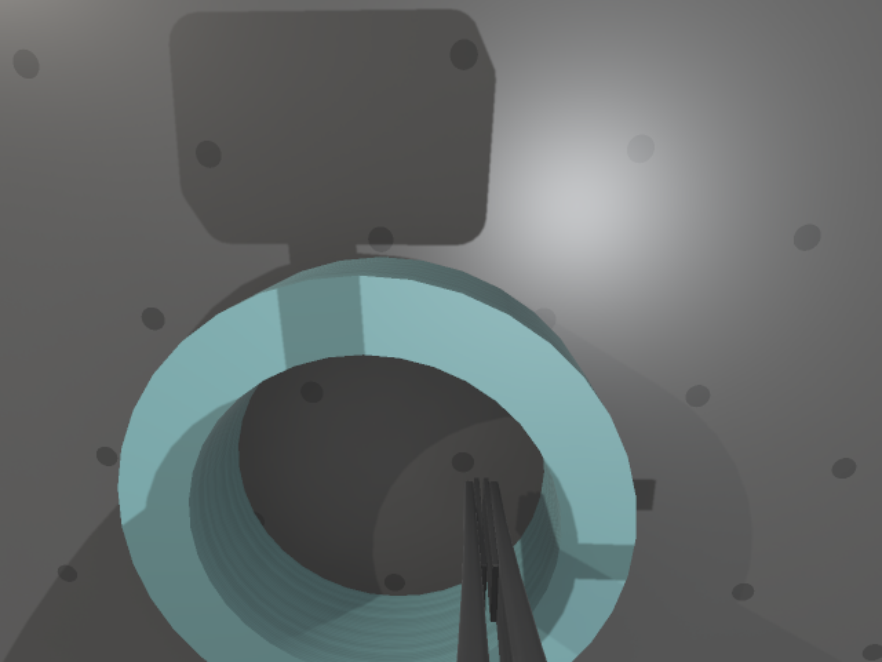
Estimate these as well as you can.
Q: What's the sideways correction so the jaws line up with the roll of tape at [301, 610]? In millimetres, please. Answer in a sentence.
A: The lateral shift required before the jaws line up with the roll of tape at [301, 610] is 43 mm to the left.
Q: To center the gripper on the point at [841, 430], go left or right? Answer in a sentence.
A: Aligning the TCP with the point at [841, 430] requires a shift to the right.
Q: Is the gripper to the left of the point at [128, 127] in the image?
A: No.
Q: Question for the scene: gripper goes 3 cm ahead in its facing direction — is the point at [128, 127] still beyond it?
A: No.
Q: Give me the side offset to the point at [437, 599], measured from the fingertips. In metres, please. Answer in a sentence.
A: Relative to the jaws, the side-to-side position of the point at [437, 599] is 0.01 m to the left.
